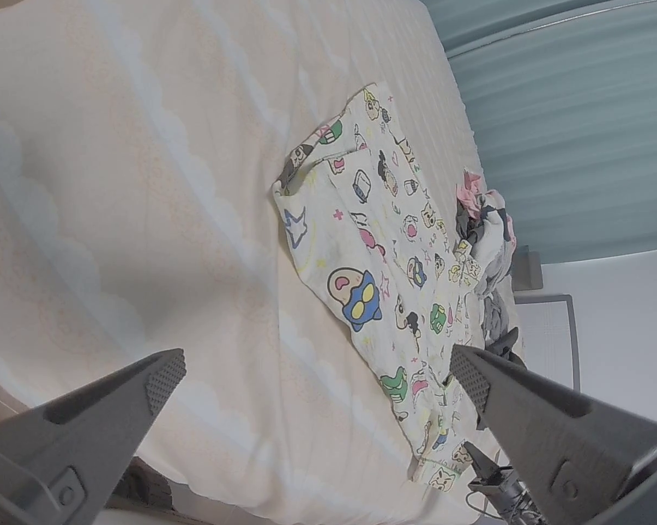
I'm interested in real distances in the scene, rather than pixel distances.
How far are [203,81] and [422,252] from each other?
354 millimetres

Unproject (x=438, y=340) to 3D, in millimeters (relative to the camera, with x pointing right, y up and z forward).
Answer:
(174, -129, 441)

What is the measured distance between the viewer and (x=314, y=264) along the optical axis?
0.634 feet

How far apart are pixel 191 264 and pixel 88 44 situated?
5.07 inches

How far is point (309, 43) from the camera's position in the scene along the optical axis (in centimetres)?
23.2

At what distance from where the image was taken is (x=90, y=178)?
9.7 centimetres

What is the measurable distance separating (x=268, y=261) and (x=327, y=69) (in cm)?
21.8

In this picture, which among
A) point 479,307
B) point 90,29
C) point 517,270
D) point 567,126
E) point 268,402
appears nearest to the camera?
point 90,29

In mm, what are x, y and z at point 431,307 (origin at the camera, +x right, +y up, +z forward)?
(158, -73, 430)

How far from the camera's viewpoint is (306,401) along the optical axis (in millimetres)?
196

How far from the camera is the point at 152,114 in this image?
0.118 meters

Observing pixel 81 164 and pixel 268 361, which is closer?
pixel 81 164

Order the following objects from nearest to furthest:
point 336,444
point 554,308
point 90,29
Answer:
1. point 90,29
2. point 336,444
3. point 554,308

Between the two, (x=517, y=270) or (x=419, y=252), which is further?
(x=517, y=270)

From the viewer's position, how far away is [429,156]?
1.690 feet

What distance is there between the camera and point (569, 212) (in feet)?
4.955

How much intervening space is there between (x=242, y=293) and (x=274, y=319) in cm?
2.8

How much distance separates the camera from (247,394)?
0.520 ft

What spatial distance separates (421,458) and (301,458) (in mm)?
274

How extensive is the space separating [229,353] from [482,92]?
164.0 centimetres

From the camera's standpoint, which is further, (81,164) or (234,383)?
(234,383)

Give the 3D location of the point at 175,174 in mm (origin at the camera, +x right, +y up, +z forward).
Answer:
(-80, 44, 130)

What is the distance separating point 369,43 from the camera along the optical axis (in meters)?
0.355
